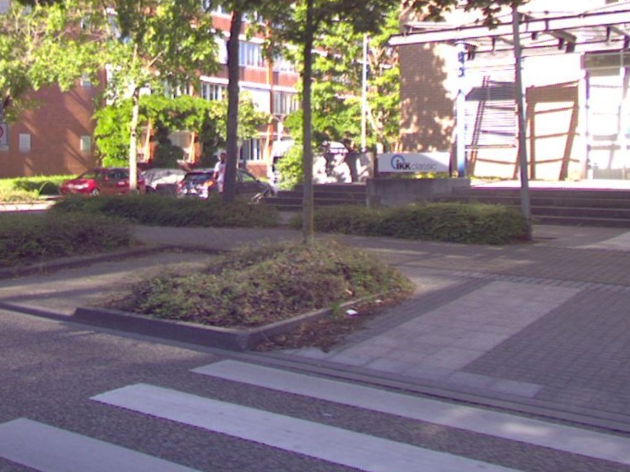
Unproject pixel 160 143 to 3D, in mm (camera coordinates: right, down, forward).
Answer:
(-9643, -5559, 50460)

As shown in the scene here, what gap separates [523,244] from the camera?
13128 mm

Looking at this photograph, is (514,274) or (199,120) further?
(199,120)

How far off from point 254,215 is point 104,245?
463cm

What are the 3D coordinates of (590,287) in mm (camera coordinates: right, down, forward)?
(2827, 482, 9463)

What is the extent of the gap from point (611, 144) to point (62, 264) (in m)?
15.6

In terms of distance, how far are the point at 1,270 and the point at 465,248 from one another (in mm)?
6681

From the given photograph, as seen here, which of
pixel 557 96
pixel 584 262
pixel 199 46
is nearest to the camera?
pixel 584 262

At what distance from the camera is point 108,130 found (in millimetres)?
45687

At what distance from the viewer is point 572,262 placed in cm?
1154

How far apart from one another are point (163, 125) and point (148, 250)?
36.8 metres

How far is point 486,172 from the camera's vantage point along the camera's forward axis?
24699 millimetres

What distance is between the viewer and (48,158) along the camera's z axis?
43.8 m

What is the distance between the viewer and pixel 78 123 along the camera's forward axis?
45.7 metres

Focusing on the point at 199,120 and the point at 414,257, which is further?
the point at 199,120

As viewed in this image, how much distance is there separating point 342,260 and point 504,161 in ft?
53.8

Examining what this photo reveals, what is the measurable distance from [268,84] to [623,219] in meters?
48.5

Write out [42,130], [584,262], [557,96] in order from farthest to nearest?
[42,130]
[557,96]
[584,262]

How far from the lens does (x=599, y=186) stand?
67.4ft

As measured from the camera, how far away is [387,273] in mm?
9121

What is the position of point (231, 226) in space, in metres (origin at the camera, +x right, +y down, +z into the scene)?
(-1.60, -0.17, 15.49)

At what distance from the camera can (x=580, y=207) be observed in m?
17.2
